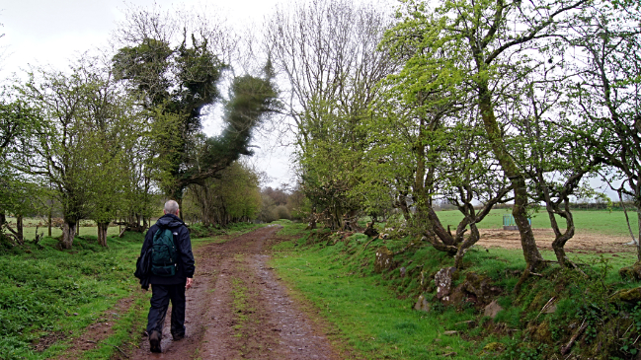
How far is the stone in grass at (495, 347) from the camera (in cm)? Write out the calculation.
Edge pixels: (483, 347), (505, 347)
Actual span ≈ 34.8 cm
Span in pixels = 505 − 483 = 22 px
Focal length ≈ 410 px
Distance = focal length × actual span / span in pixels = 410 × 34.8 / 22 = 648.5 cm
